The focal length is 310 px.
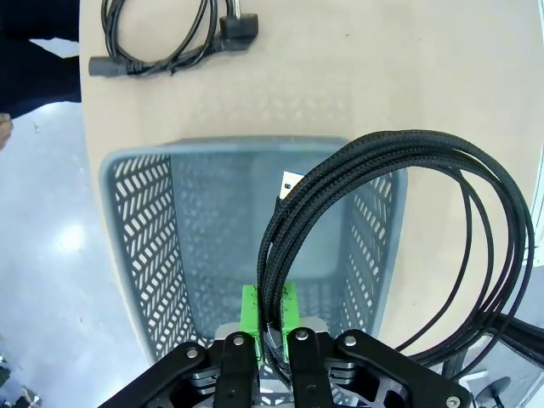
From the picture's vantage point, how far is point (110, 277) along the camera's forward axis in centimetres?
136.6

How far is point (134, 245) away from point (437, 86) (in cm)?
34.4

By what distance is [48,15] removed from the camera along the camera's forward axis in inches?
17.09

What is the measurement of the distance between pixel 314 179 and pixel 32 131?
1527 mm

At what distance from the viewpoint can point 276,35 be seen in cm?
26.9

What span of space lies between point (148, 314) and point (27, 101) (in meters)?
0.533

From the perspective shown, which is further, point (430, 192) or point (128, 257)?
point (430, 192)

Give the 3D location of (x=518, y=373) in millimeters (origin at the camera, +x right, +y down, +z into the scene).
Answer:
(2142, 1375, 1866)

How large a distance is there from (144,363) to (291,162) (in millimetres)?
1783

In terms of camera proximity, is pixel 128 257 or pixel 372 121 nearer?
pixel 128 257

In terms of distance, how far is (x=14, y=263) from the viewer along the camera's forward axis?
1362 mm

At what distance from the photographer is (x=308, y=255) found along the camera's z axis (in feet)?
1.175

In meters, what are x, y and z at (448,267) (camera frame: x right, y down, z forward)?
(0.231, 0.065, 0.369)

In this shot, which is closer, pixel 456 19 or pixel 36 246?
pixel 456 19

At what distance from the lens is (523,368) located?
1841 mm

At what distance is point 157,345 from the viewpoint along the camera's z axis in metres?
0.287

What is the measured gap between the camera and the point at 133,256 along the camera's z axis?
0.246 meters

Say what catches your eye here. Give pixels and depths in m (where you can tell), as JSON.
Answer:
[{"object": "loose cable", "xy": [162, 43]}, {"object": "held cable", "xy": [274, 256]}, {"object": "table", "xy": [425, 69], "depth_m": 0.276}]
